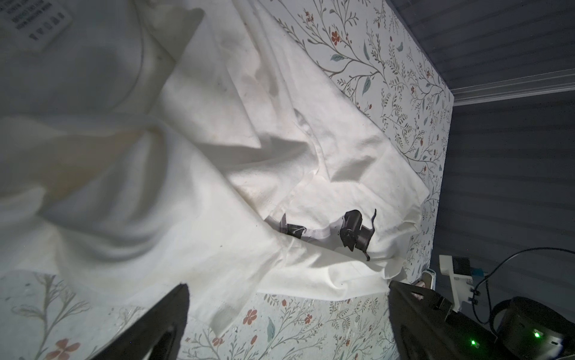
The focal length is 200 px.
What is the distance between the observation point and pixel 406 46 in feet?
1.273

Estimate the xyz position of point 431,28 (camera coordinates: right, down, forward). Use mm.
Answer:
(302, -296, 422)

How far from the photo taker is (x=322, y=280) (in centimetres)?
26.5

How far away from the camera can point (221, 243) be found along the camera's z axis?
16.4 centimetres

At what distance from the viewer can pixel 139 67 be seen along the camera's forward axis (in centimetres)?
14.1

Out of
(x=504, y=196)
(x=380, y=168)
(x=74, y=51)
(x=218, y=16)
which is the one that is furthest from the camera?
(x=504, y=196)

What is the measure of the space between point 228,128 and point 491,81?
77.1cm

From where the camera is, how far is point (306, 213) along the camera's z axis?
0.858 ft

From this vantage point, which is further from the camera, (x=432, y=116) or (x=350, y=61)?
(x=432, y=116)

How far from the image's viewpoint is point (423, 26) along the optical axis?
1.373ft

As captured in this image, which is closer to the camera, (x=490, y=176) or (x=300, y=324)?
(x=300, y=324)

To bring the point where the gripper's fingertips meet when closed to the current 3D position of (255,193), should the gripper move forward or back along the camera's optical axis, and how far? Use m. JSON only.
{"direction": "forward", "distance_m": 0.087}

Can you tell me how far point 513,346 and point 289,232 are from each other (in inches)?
13.67

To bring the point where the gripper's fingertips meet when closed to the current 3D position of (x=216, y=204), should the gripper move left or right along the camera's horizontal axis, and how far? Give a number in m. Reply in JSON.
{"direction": "left", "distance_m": 0.050}

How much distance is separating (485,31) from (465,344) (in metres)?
0.543

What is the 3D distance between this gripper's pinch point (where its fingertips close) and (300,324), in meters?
0.229

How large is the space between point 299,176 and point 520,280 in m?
0.719

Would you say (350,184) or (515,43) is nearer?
(350,184)

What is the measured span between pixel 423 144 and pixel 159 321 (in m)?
0.584

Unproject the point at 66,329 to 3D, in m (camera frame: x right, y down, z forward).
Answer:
(-0.145, 0.091, 0.132)

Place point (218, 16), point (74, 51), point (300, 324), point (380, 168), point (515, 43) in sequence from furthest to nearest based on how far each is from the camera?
1. point (515, 43)
2. point (380, 168)
3. point (300, 324)
4. point (218, 16)
5. point (74, 51)

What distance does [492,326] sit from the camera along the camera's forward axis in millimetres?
314

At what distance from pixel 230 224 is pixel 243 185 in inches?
1.25

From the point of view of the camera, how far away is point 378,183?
368 millimetres

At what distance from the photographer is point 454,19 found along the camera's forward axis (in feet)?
1.280

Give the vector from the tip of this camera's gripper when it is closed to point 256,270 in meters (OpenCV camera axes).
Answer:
(-0.030, 0.031, 0.102)

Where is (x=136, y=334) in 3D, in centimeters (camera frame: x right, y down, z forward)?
(-4.9, 4.7, 6.5)
